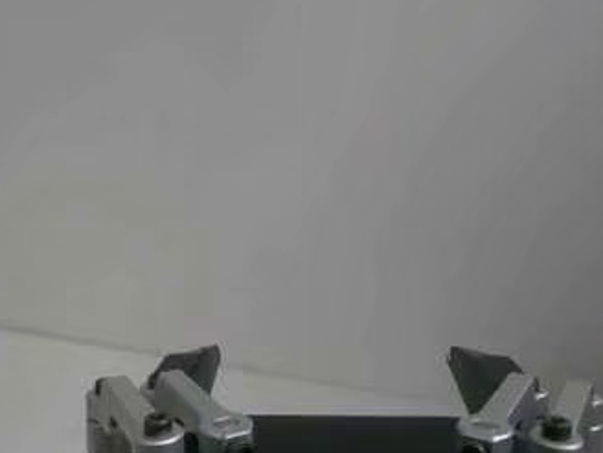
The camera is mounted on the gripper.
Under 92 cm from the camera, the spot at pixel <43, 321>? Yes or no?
yes
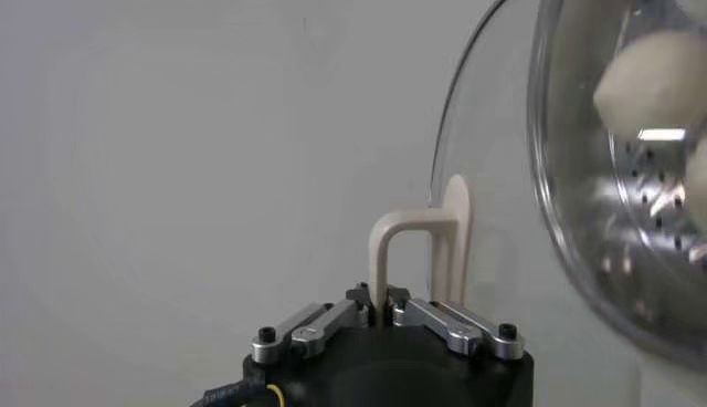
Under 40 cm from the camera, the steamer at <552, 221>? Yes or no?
yes
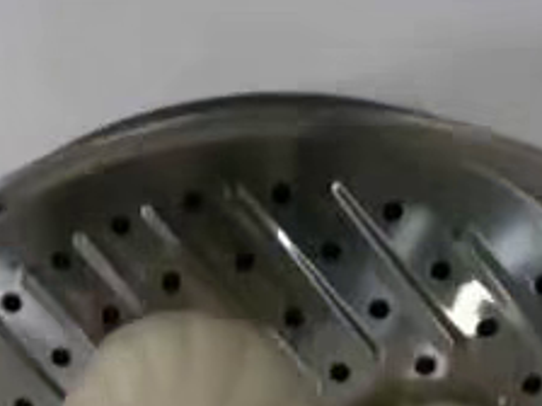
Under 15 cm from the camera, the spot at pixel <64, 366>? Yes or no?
no
